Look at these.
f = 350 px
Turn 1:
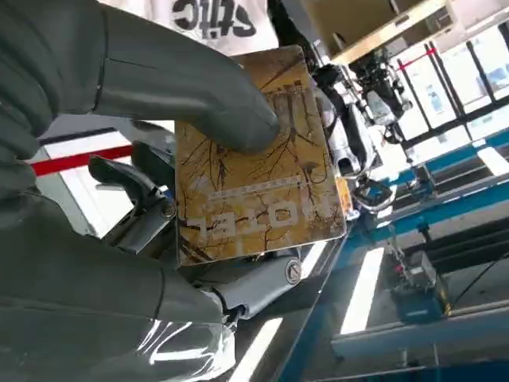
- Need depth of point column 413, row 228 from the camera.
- 4.42 meters, roughly.
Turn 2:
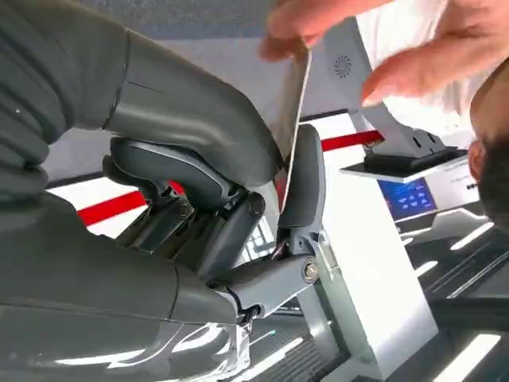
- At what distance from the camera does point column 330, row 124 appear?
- 3.33 meters, roughly.
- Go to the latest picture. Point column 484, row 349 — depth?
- That's 2.61 meters.
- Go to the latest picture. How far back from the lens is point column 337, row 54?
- Around 1.38 meters.
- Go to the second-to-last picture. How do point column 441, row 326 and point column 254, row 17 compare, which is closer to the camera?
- Point column 254, row 17 is closer.
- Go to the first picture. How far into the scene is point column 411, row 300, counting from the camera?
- It's 2.00 meters away.
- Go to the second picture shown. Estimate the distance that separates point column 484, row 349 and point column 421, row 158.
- About 2.34 meters apart.
